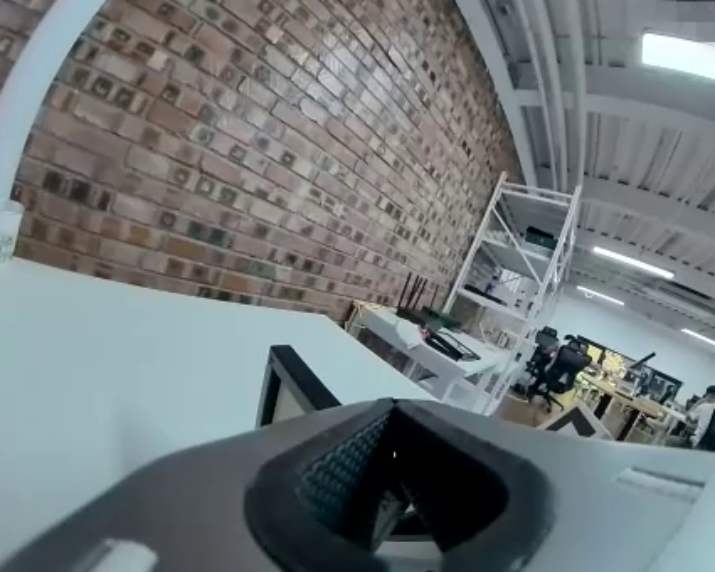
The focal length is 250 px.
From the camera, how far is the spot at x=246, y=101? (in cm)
61.2

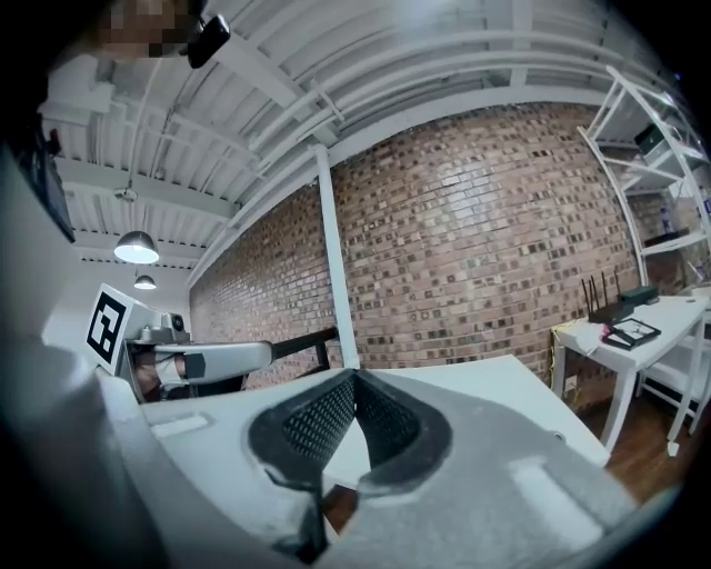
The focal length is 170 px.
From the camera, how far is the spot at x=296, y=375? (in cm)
143.2

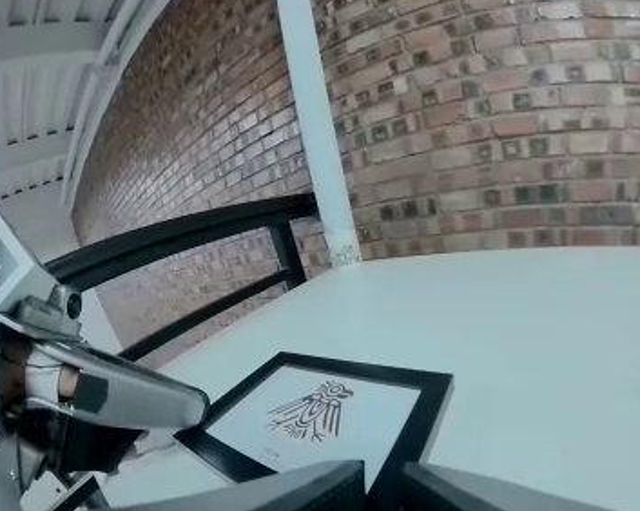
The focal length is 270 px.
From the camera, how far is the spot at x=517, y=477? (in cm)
7.4

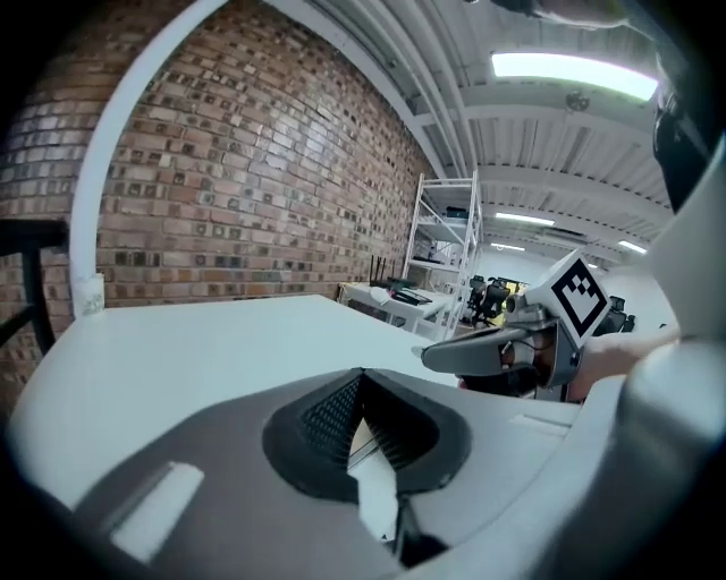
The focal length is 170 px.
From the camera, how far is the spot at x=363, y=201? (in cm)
118.3

